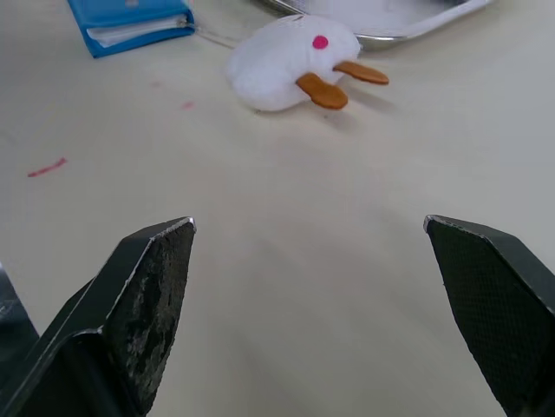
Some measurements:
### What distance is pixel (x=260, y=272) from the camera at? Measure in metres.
Around 0.14 meters

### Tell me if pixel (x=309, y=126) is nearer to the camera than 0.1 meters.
No

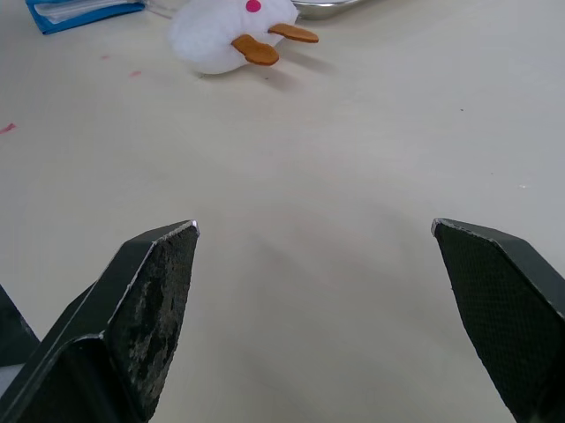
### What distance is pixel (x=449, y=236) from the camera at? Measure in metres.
Around 0.09 meters

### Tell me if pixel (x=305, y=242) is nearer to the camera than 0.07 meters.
No

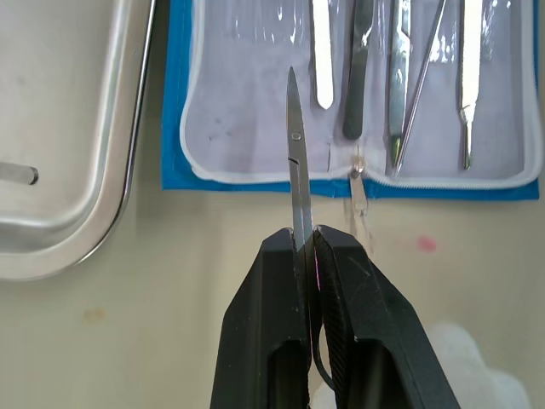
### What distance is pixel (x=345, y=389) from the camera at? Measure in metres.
Around 0.06 meters

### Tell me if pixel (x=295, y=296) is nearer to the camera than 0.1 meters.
Yes

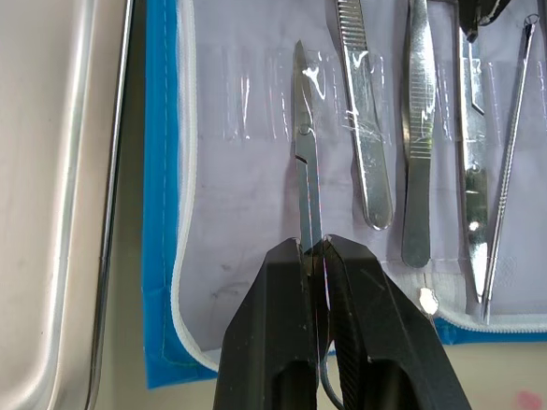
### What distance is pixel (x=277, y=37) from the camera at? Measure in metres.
Around 0.13 meters

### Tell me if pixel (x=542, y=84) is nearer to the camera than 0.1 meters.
No

